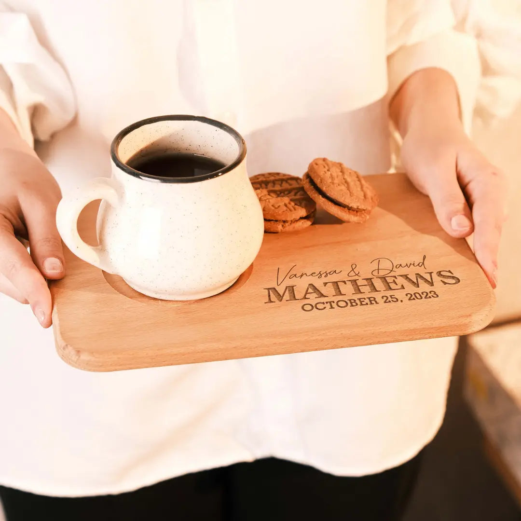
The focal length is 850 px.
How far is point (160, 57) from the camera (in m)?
0.64
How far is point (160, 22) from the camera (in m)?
0.62
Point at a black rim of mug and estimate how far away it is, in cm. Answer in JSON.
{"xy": [177, 118], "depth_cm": 52.5}
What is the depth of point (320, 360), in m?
0.71
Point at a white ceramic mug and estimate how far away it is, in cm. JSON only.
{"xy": [171, 212], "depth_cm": 48.7}
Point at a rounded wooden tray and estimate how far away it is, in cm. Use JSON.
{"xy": [288, 293], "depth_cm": 53.7}
